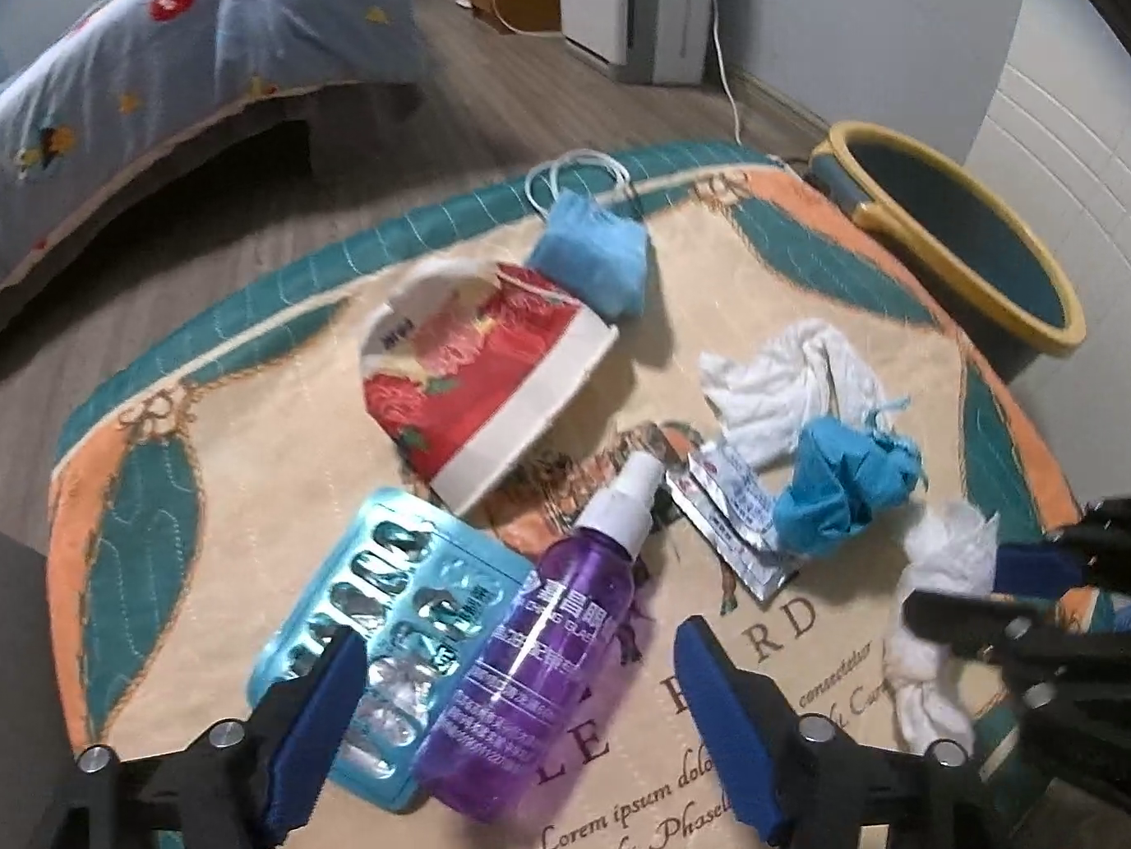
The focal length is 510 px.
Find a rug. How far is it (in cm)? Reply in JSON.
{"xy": [208, 478], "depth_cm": 19.0}
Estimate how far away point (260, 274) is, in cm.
59.9
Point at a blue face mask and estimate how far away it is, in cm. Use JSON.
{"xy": [851, 474], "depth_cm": 12.9}
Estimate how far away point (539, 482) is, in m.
0.185
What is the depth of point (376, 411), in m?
0.175
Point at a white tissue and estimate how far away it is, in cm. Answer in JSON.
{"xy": [806, 370], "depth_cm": 18.1}
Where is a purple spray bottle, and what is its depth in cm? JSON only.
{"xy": [487, 745], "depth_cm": 12.0}
